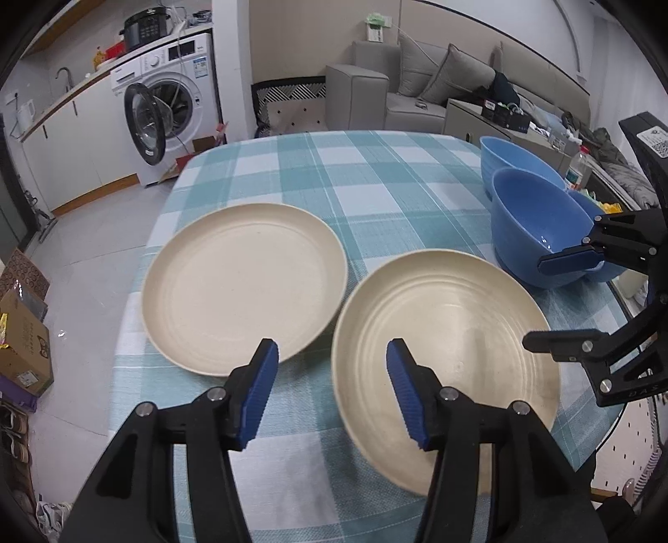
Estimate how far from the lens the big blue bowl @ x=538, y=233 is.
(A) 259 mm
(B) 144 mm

(A) 259 mm

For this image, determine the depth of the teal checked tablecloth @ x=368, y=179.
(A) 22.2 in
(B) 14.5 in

(B) 14.5 in

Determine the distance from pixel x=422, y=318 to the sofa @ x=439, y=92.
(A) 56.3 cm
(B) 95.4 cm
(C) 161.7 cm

(C) 161.7 cm

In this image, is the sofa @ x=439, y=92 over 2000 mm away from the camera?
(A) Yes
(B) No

(B) No

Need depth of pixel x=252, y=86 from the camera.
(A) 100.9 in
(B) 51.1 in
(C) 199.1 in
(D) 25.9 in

(B) 51.1 in

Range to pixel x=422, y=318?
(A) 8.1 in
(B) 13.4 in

(A) 8.1 in

